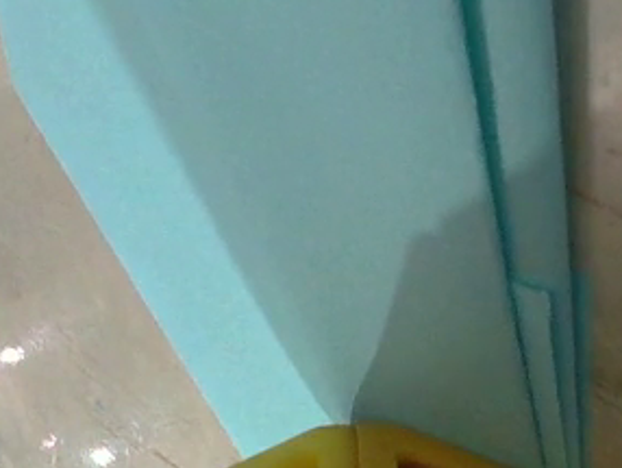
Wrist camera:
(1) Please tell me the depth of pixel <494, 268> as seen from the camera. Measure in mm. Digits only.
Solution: 68
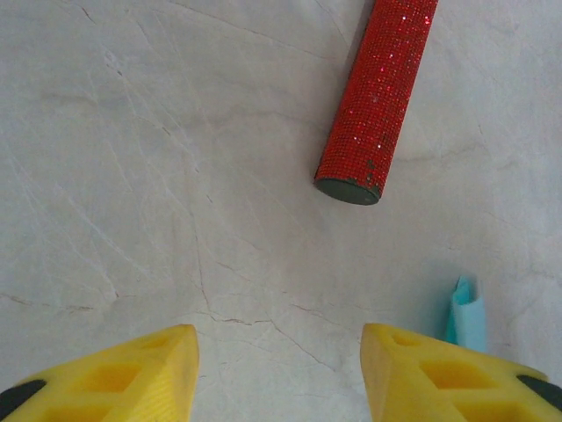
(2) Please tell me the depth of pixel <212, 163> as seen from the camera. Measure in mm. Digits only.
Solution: 180
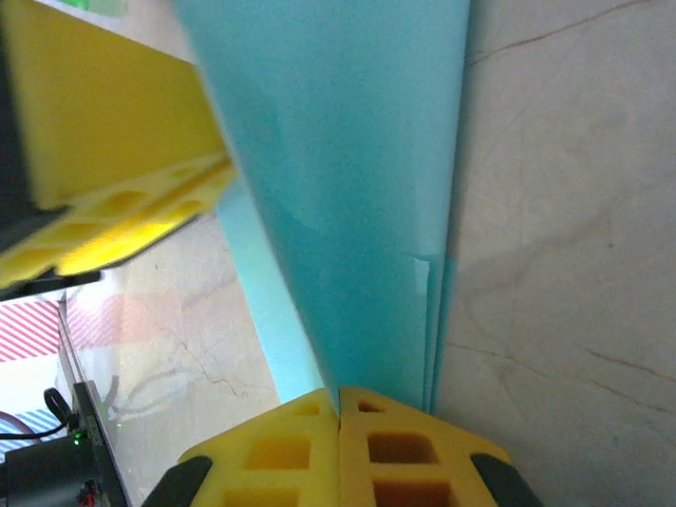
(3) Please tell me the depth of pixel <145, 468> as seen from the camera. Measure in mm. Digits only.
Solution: 256
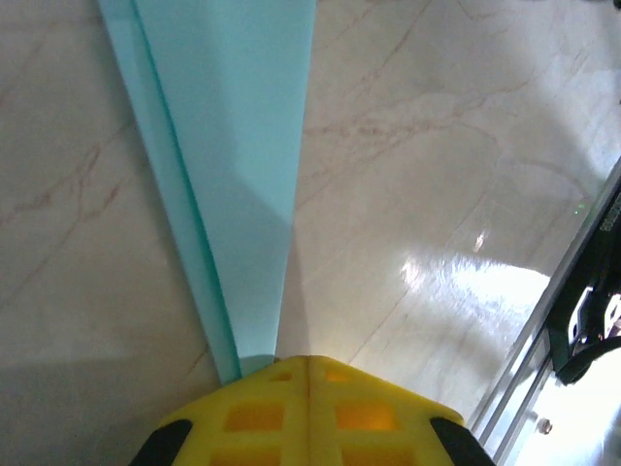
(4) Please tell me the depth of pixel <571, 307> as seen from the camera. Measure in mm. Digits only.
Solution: 216
